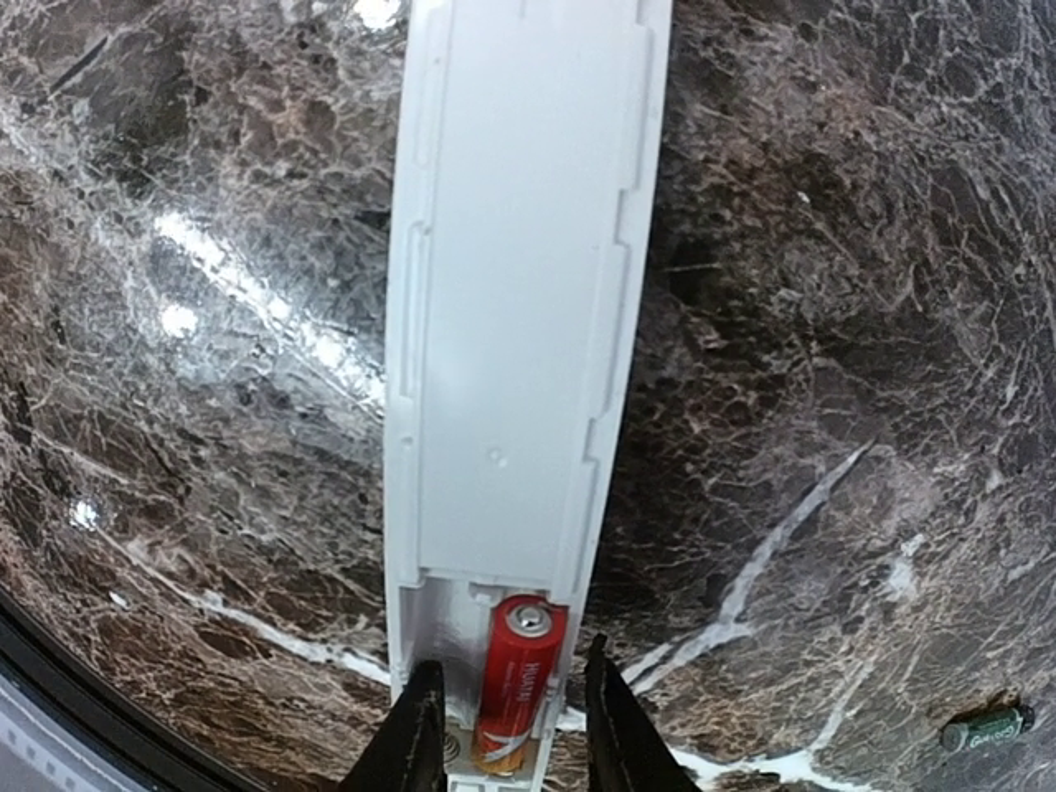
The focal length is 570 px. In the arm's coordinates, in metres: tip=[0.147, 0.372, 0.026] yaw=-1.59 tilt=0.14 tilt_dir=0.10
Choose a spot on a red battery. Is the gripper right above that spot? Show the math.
Red battery: pixel (515, 685)
Where the gripper would land: (514, 684)
Error right in the image ≈ 0.000 m
Error up in the image ≈ 0.011 m
Image right, in the arm's axes = (cos(yaw), sin(yaw)) = (cos(-1.59), sin(-1.59)) = (-0.019, -1.000)
Image up, in the arm's axes = (-sin(yaw), cos(yaw)) = (1.000, -0.019)
Move = error right * image right + error up * image up = 0.000 * (-0.019, -1.000) + 0.011 * (1.000, -0.019) = (0.011, 0.000) m
Target = tip + move = (0.147, 0.372) + (0.011, 0.000) = (0.158, 0.372) m
Length of the move = sqrt(0.011^2 + 0.000^2) = 0.011 m
Lined up (within 0.02 m)? 0.011 < 0.02, so yes
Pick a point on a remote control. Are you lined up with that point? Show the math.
Remote control: pixel (520, 330)
Where the gripper would land: (514, 684)
Error right in the image ≈ 0.001 m
Error up in the image ≈ 0.065 m
Image right, in the arm's axes = (cos(yaw), sin(yaw)) = (cos(-1.59), sin(-1.59)) = (-0.019, -1.000)
Image up, in the arm's axes = (-sin(yaw), cos(yaw)) = (1.000, -0.019)
Move = error right * image right + error up * image up = 0.001 * (-0.019, -1.000) + 0.065 * (1.000, -0.019) = (0.065, -0.002) m
Target = tip + move = (0.147, 0.372) + (0.065, -0.002) = (0.212, 0.370) m
Length of the move = sqrt(0.065^2 + (-0.002)^2) = 0.065 m
Lined up (within 0.02 m)? 0.065 >= 0.02, so no
